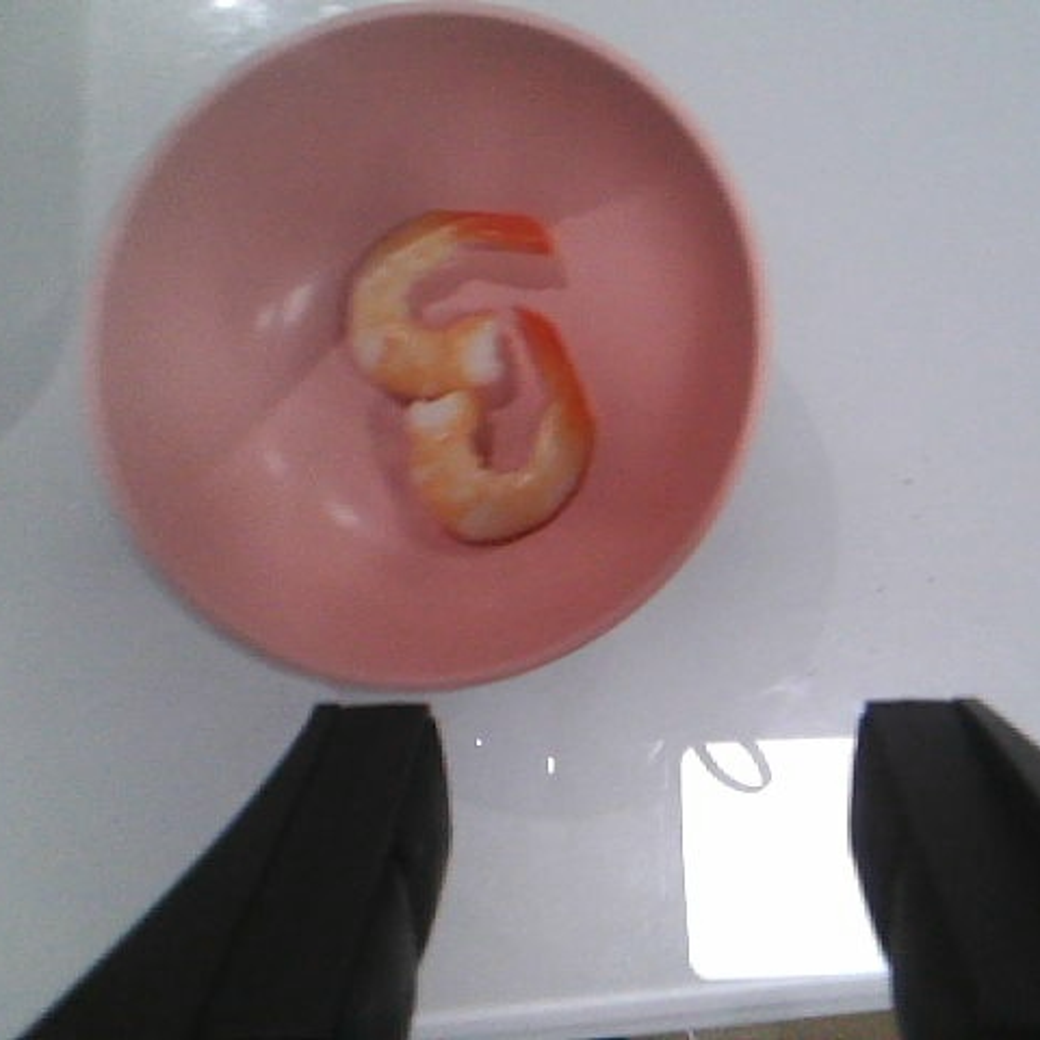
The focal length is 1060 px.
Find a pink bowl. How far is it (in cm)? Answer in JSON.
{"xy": [252, 453], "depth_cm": 24.6}
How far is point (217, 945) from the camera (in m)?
0.077
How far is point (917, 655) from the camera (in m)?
0.275
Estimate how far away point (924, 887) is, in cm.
8.7
